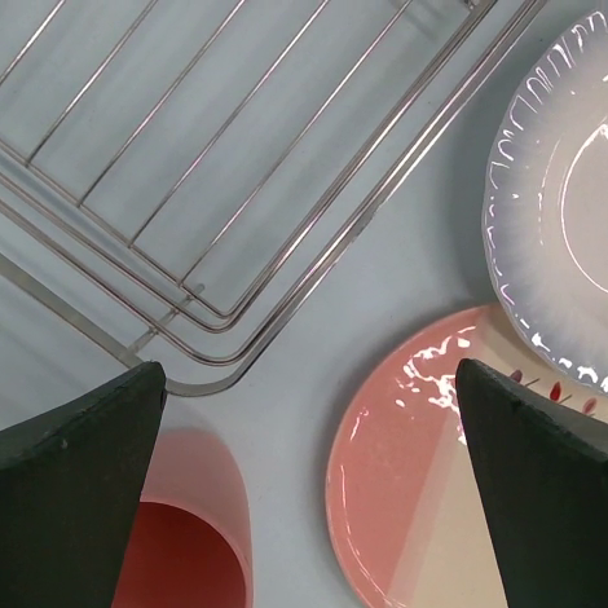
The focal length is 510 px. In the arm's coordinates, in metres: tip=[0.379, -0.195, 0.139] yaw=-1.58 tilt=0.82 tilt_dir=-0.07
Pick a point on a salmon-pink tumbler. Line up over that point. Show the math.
Salmon-pink tumbler: pixel (188, 558)
Where the gripper would land: (292, 324)
Offset right in the picture ≈ -0.052 m
Offset up in the picture ≈ -0.108 m
Picture right, in the arm's axes = (cos(yaw), sin(yaw)) = (cos(-1.58), sin(-1.58)) = (-0.009, -1.000)
Picture up, in the arm's axes = (-sin(yaw), cos(yaw)) = (1.000, -0.009)
Move = offset right · picture right + offset up · picture up = -0.052 · (-0.009, -1.000) + (-0.108) · (1.000, -0.009) = (-0.108, 0.053) m
Goal = tip + move = (0.379, -0.195) + (-0.108, 0.053) = (0.271, -0.142) m
Distance to move = √((-0.108)² + 0.053²) = 0.120 m
Lined up already (within 0.02 m)? 0.120 ≥ 0.02, so no
